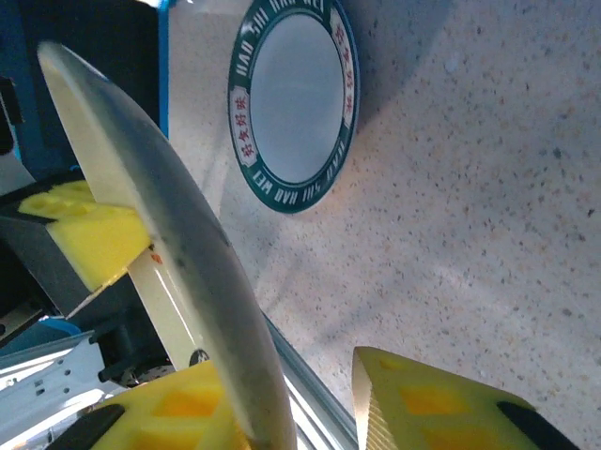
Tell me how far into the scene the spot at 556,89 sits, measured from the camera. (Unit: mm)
160 millimeters.
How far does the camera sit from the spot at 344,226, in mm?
286 millimeters.
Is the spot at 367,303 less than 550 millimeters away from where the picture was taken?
Yes.
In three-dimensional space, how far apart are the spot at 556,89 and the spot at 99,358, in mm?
462 millimeters.
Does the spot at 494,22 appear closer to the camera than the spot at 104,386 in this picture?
Yes.
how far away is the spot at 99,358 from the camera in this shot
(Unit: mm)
402 millimeters.
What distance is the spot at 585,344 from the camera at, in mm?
167 millimeters.
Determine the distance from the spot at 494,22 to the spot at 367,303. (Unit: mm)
191 millimeters.
